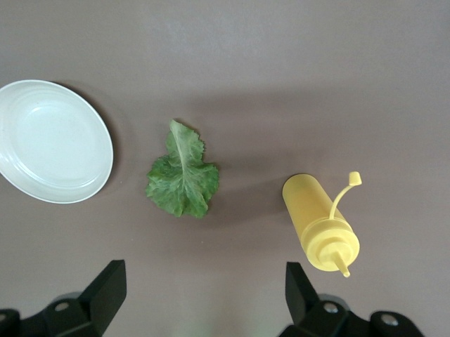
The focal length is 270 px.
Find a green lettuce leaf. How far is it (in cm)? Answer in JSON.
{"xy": [183, 182], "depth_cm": 44.7}
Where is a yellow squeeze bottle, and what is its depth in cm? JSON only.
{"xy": [330, 243], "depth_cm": 30.2}
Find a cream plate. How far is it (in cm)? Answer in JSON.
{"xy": [57, 145], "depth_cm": 44.1}
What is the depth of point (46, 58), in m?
0.40
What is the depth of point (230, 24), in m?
0.38
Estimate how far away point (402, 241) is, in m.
0.50
